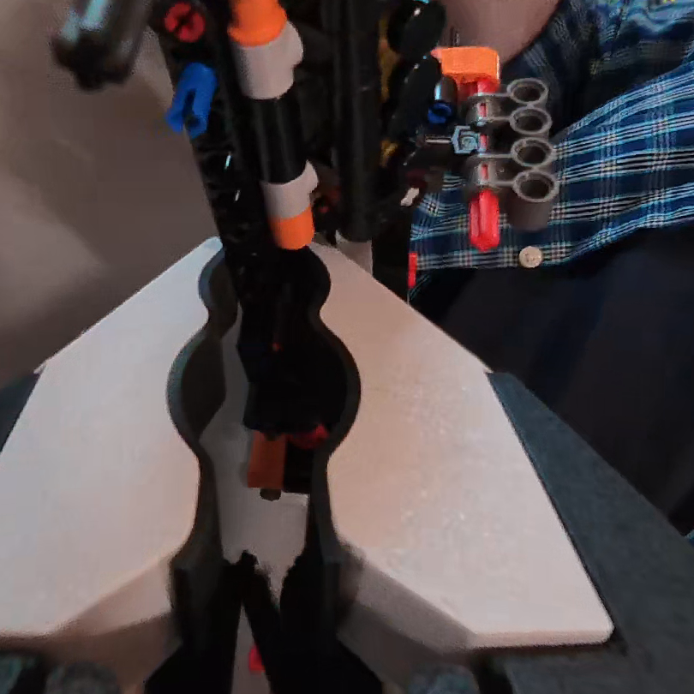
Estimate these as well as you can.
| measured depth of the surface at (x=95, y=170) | 7.7 in |
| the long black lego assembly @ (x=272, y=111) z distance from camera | 3.5 in |
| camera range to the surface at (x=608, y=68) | 16.5 in |
